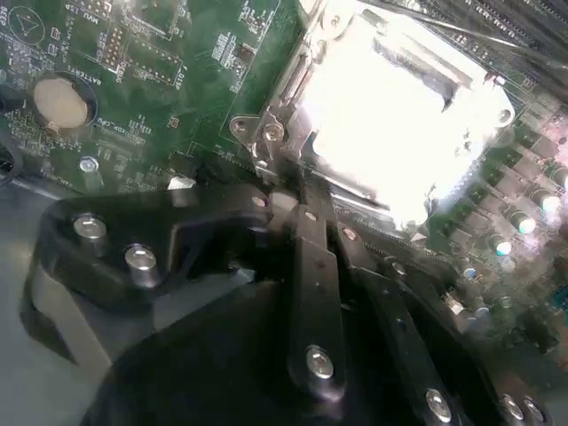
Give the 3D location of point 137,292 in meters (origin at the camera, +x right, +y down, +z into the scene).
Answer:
(-0.027, 0.015, 0.065)

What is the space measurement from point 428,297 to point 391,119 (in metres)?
0.07

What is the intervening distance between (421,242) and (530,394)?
98mm

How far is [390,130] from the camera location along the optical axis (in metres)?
0.14

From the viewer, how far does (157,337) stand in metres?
0.06

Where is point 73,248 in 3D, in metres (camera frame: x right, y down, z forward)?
(-0.039, 0.007, 0.064)

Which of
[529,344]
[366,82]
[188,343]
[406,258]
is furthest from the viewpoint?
[529,344]

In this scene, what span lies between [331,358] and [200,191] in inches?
2.32

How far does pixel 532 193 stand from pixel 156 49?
17.6 cm

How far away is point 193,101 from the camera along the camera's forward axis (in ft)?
0.46

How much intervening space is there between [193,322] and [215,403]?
0.055ft

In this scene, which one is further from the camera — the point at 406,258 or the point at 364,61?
the point at 406,258

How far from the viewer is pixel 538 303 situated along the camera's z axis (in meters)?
0.20

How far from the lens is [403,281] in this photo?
4.40 inches

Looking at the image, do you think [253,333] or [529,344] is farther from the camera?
[529,344]

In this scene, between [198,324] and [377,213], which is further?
[377,213]

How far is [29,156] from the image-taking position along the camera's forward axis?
0.15m

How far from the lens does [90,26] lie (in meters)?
0.13

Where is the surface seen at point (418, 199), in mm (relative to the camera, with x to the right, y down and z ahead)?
(62, -6, 161)

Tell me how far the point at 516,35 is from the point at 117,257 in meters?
0.15

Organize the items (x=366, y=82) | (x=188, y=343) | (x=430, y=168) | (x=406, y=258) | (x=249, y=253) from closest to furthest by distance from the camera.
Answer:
(x=188, y=343)
(x=249, y=253)
(x=366, y=82)
(x=430, y=168)
(x=406, y=258)

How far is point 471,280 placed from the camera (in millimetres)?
190

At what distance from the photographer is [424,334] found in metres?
0.10
